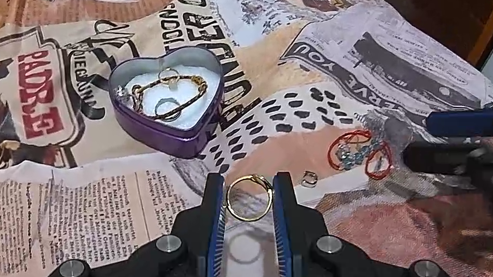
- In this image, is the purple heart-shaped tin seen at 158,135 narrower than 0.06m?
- no
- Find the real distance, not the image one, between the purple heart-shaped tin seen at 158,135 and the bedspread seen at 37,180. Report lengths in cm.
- roughly 10.6cm
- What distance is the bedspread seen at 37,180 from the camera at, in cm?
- The depth is 20.0cm.
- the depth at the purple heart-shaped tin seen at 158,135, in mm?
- Roughly 238mm from the viewpoint.
